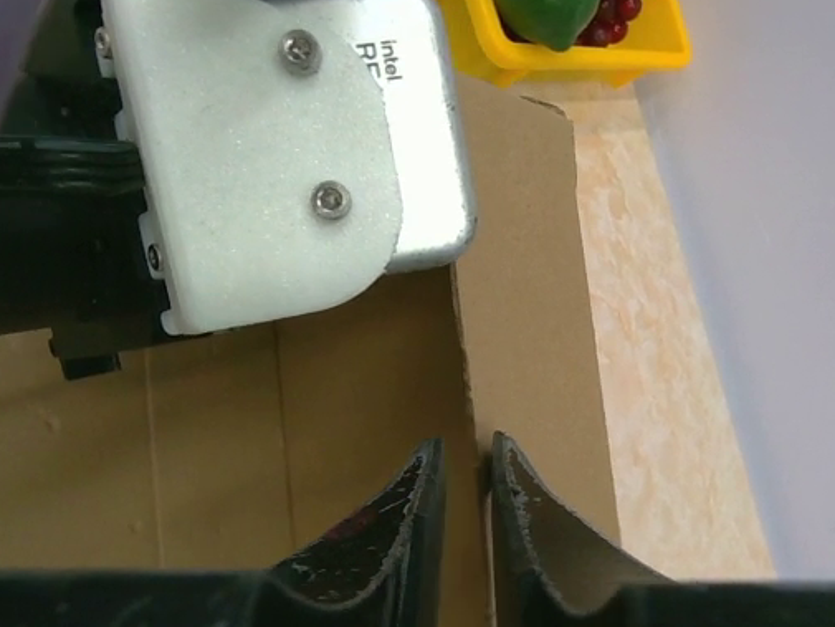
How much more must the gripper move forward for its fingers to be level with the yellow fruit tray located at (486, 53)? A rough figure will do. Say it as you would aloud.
Thirty-one centimetres
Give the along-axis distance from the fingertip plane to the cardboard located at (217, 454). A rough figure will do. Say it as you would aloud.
Six centimetres
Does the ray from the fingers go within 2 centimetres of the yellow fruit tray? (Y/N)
N
